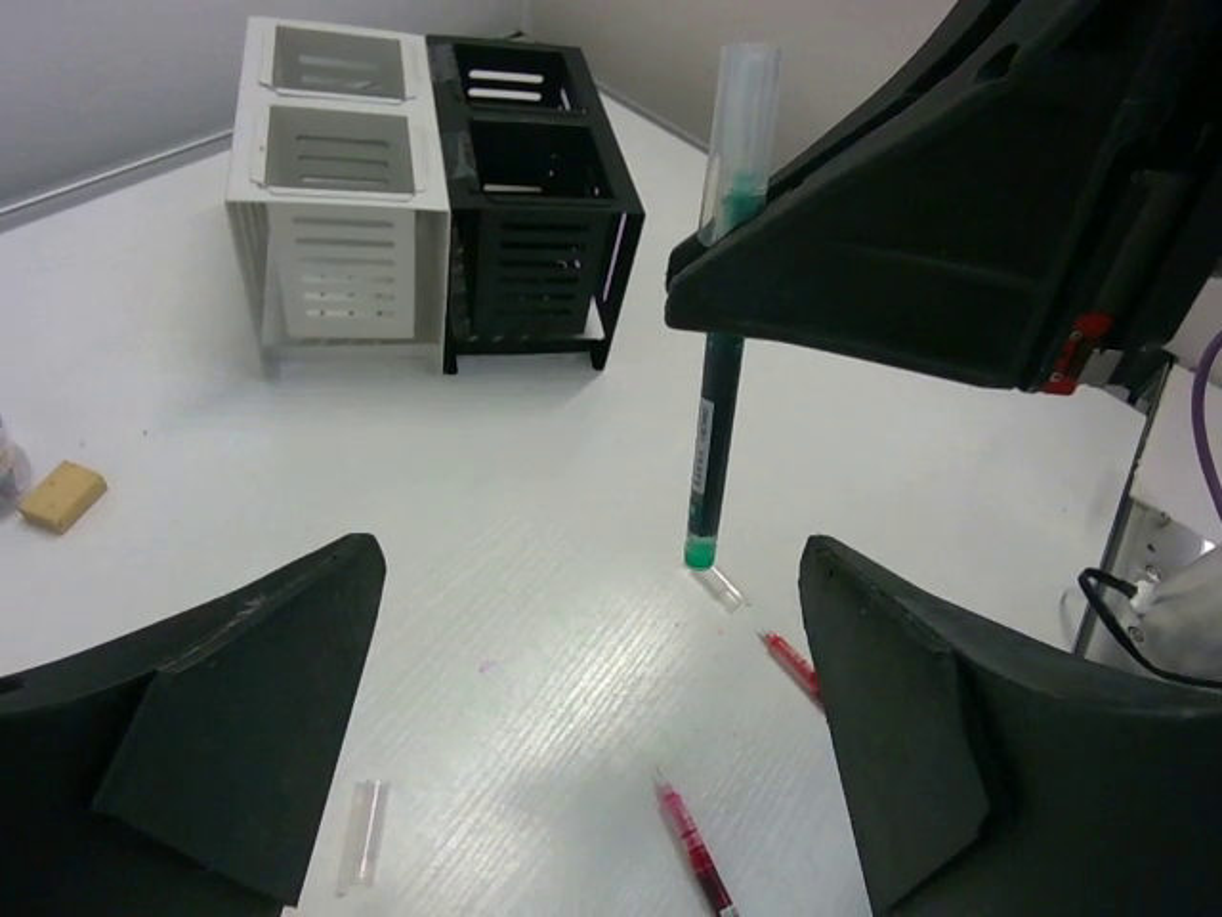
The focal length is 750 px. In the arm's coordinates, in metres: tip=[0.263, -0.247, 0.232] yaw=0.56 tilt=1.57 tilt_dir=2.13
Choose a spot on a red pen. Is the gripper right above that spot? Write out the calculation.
Red pen: pixel (680, 820)
Spot straight below the gripper: (504, 835)
Offset right in the picture ≈ 0.080 m
Offset up in the picture ≈ 0.010 m
Picture right, in the arm's axes = (cos(yaw), sin(yaw)) = (cos(0.56), sin(0.56)) = (0.847, 0.531)
Picture up, in the arm's axes = (-sin(yaw), cos(yaw)) = (-0.531, 0.847)
Move = offset right × picture right + offset up × picture up = 0.080 × (0.847, 0.531) + 0.010 × (-0.531, 0.847) = (0.062, 0.051) m
Target = tip + move = (0.263, -0.247) + (0.062, 0.051) = (0.325, -0.196) m
Length of the move = √(0.062² + 0.051²) = 0.080 m
Lined up (within 0.02 m)? 0.080 ≥ 0.02, so no
